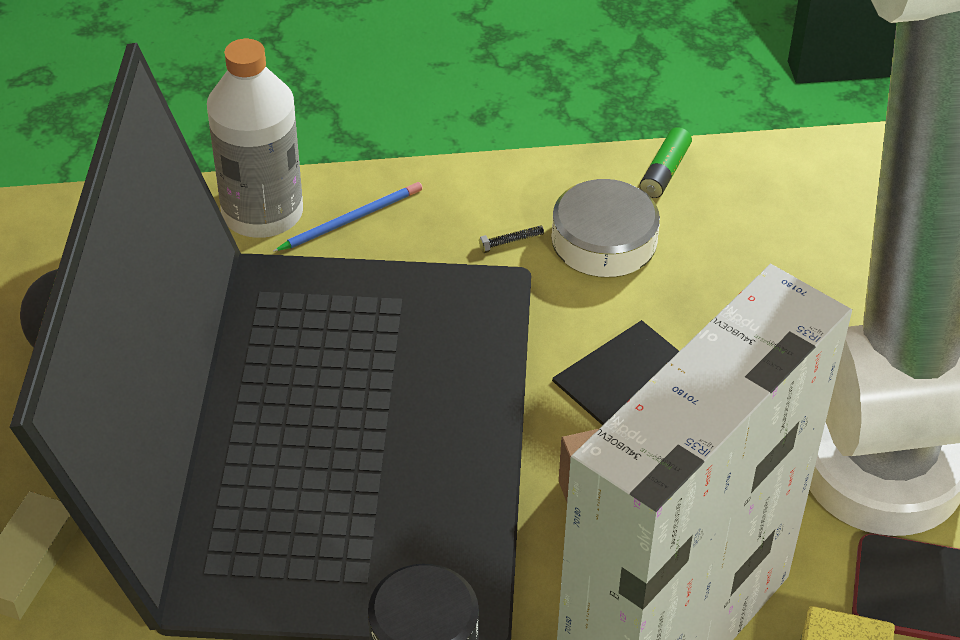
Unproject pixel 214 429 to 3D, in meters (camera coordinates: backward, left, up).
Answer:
(-1.291, 0.192, -0.079)

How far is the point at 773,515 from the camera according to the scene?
1.111m

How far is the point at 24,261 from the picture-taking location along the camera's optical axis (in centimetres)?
142.0

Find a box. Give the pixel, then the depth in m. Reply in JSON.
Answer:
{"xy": [704, 474], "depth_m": 0.958}

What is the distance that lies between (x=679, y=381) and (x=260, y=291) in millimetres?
491

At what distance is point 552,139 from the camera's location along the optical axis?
2498 millimetres

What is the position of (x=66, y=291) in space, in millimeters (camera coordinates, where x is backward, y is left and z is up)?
(-1105, 256, 18)

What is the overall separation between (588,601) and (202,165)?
1.542 metres

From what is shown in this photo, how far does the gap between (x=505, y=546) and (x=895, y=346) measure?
0.295 m

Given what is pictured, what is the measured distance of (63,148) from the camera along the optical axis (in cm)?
247.6

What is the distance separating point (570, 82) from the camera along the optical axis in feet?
8.472

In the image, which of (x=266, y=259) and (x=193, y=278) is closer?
(x=193, y=278)

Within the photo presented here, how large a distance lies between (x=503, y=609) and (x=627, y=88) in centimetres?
149.6

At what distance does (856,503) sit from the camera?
1.229 metres

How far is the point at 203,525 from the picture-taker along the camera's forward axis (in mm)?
1233

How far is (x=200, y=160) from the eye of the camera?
246.2cm

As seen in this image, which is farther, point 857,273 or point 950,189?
point 857,273

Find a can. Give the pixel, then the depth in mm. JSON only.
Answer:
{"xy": [605, 228], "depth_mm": 1402}

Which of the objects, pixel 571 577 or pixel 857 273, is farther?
pixel 857 273
